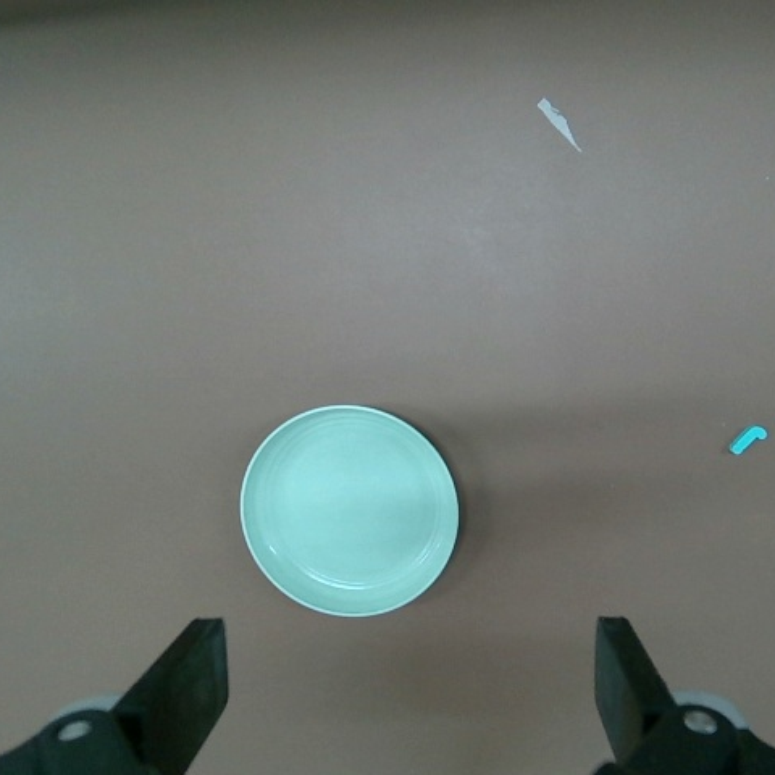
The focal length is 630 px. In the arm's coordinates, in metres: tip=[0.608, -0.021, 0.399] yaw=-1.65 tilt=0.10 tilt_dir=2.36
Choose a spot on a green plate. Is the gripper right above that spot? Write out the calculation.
Green plate: pixel (347, 501)
Spot straight below the gripper: (471, 388)
Error right in the image: about -0.115 m
Error up in the image: about -0.104 m
Image right, in the arm's axes = (cos(yaw), sin(yaw)) = (cos(-1.65), sin(-1.65)) = (-0.079, -0.997)
Image up, in the arm's axes = (-sin(yaw), cos(yaw)) = (0.997, -0.079)
Move = error right * image right + error up * image up = -0.115 * (-0.079, -0.997) + (-0.104) * (0.997, -0.079) = (-0.095, 0.123) m
Target = tip + move = (0.608, -0.021) + (-0.095, 0.123) = (0.513, 0.102) m
Length of the move = sqrt((-0.095)^2 + 0.123^2) = 0.155 m
Lined up (within 0.02 m)? 0.155 >= 0.02, so no
